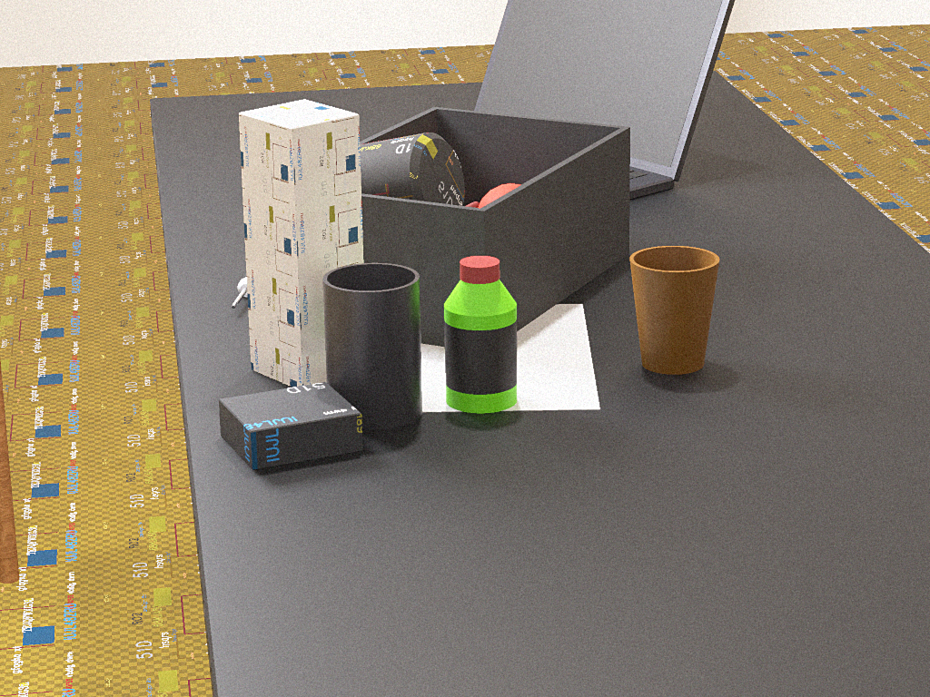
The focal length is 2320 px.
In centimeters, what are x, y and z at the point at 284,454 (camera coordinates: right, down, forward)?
(-12.9, 7.6, 166.1)

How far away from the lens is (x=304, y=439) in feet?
5.461

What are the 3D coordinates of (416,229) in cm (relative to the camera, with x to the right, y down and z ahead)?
(-3.9, -9.7, 187.6)

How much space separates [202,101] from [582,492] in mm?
1260

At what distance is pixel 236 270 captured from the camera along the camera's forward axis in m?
2.106

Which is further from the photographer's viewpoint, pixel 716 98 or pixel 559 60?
pixel 716 98

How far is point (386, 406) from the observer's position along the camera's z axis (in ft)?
5.646

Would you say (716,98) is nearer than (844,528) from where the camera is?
No

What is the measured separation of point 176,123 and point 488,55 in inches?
146.42

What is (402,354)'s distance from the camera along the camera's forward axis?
67.50 inches

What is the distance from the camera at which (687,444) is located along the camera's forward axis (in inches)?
66.55

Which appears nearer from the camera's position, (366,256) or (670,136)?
(366,256)

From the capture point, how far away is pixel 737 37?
647.0 centimetres

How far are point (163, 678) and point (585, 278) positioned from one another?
1.080 metres

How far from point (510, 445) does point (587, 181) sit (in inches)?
15.74

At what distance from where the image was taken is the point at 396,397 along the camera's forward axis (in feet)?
5.649

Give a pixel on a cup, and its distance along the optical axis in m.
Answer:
(674,306), 1.804 m

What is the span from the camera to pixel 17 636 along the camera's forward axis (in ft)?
9.865
